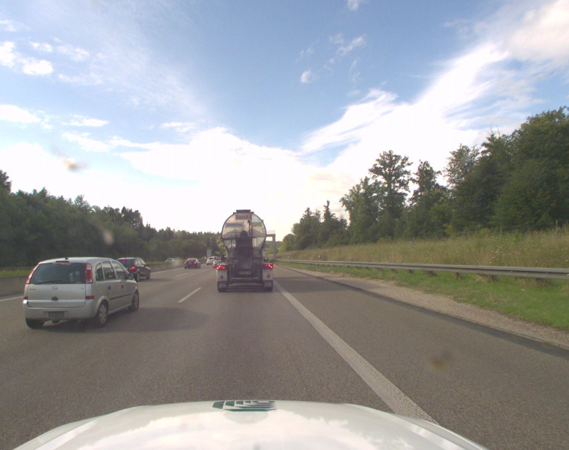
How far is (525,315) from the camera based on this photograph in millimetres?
8576

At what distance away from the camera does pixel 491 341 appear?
6.82 m

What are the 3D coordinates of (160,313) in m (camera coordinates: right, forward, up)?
(-3.46, 9.98, -2.41)

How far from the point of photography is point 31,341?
6.49 metres

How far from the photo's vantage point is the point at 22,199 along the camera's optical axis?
175ft

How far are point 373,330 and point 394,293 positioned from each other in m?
7.30

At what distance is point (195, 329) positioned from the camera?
7.75m

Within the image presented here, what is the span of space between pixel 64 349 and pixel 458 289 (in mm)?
11998

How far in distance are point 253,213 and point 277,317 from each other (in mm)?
9751

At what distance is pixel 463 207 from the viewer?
201ft

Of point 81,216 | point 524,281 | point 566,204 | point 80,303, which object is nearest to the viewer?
point 80,303

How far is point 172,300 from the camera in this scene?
13.2 metres

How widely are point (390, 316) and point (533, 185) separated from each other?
1928 inches

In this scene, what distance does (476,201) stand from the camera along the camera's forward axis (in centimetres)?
6298

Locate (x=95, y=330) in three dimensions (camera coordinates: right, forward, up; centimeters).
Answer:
(-406, 752, -221)

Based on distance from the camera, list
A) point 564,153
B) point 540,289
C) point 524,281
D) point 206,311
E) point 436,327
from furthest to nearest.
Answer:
point 564,153, point 524,281, point 540,289, point 206,311, point 436,327

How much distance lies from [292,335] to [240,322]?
1858mm

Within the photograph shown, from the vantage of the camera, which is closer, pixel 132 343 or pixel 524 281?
pixel 132 343

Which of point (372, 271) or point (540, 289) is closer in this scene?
point (540, 289)

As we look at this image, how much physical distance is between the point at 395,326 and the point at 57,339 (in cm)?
676

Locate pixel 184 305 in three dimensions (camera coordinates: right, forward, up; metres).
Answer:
(-3.22, 11.55, -2.53)

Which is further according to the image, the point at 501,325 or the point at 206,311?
the point at 206,311

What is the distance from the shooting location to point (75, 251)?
6625cm
